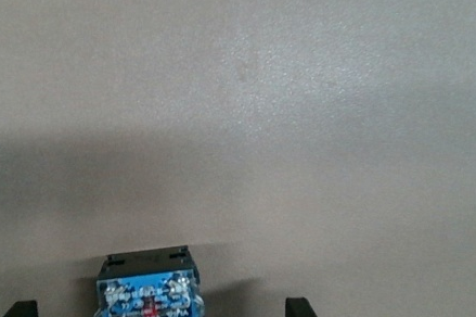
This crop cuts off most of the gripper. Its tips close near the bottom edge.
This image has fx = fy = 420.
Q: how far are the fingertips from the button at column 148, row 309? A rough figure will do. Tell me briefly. approx 1 inch
